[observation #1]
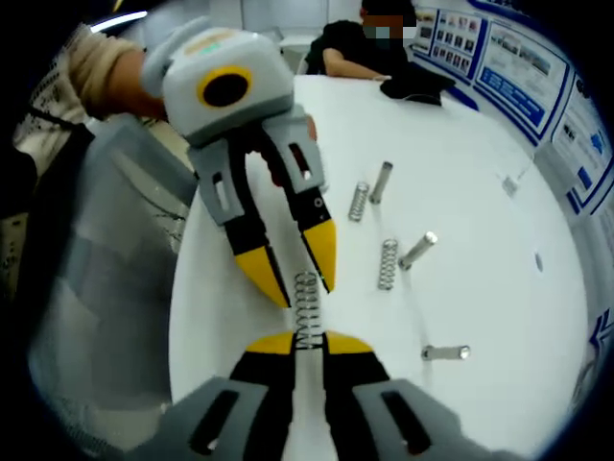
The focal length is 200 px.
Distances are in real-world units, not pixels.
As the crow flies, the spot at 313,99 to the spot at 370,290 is 424 mm.
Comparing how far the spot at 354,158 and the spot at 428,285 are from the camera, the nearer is the spot at 428,285.
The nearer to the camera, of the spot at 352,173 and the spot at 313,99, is the spot at 352,173.
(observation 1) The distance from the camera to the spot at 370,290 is 183 mm.
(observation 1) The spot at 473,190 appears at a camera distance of 261 mm.
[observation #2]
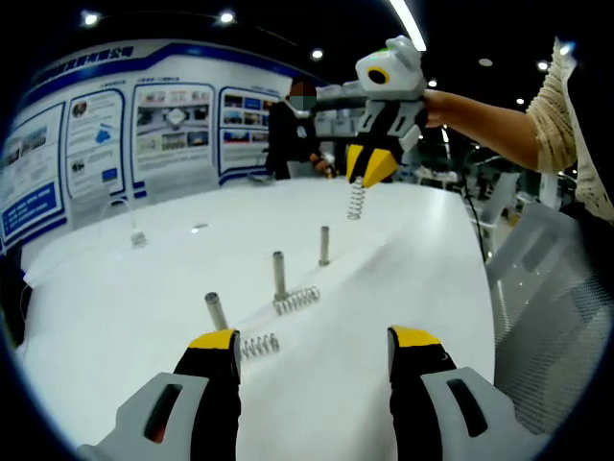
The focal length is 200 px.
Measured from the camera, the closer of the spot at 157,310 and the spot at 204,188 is the spot at 157,310.
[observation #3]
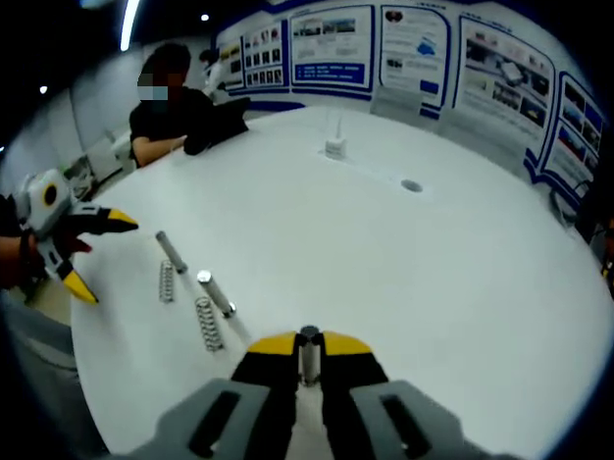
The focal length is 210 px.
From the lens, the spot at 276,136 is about 541 mm away.
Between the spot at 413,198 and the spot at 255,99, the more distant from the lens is the spot at 255,99.
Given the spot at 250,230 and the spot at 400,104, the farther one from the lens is the spot at 400,104.
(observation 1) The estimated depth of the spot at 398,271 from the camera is 192 mm.
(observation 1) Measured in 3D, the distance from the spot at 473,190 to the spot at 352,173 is 227 mm.
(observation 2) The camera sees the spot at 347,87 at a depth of 2141 mm.
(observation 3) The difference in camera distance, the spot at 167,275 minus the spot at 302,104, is -2199 mm.
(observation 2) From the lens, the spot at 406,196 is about 915 mm away.
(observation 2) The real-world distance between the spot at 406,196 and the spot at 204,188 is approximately 1084 mm.
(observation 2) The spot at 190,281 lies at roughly 247 mm from the camera.
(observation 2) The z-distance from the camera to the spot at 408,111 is 186 mm.
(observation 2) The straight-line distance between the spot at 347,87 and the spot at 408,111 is 2682 mm.
